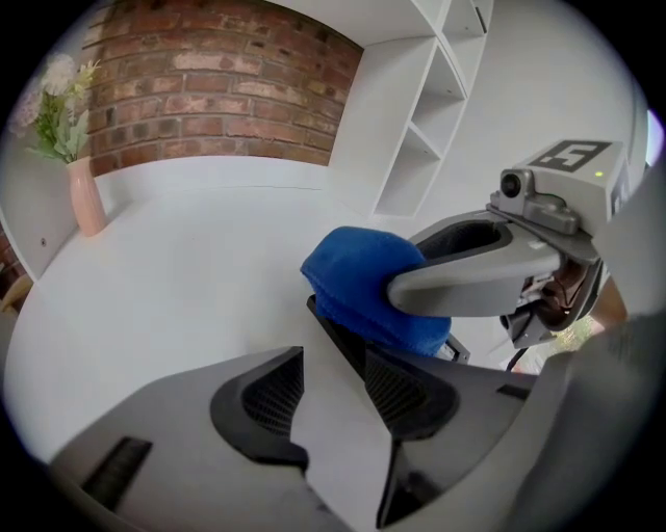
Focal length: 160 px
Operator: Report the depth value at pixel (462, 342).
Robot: Depth: 17.2 cm.
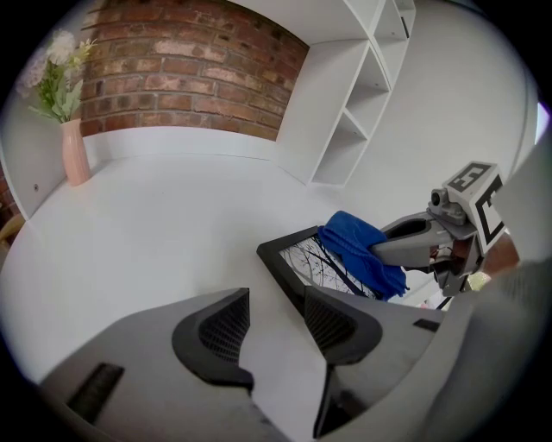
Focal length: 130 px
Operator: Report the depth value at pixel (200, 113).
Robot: Depth: 33.1 cm.
